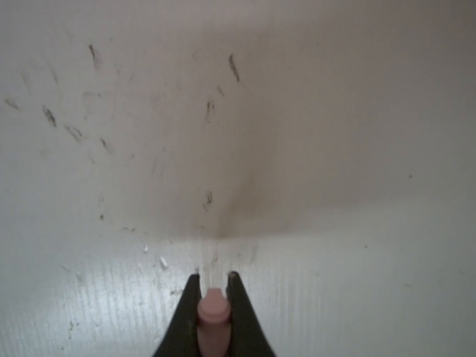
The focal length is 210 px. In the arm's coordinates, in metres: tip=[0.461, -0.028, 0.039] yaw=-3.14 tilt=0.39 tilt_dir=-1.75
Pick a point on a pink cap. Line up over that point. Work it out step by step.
Pink cap: at (213, 305)
Where the gripper would land: (211, 285)
Offset right in the image ≈ -0.001 m
Offset up in the image ≈ 0.007 m, ignoring height (the point only appears below the landing spot because of the viewpoint)
Image right, in the arm's axes = (cos(yaw), sin(yaw)) = (cos(-3.14), sin(-3.14)) = (-1.000, -0.002)
Image up, in the arm's axes = (-sin(yaw), cos(yaw)) = (0.002, -1.000)
Move = offset right × image right + offset up × image up = -0.001 × (-1.000, -0.002) + 0.007 × (0.002, -1.000) = (0.001, -0.007) m
Target = tip + move = (0.461, -0.028) + (0.001, -0.007) = (0.462, -0.035) m
Length of the move = √(0.001² + (-0.007)²) = 0.007 m
Lined up before moving (within 0.02 m)? 0.007 < 0.02, so yes
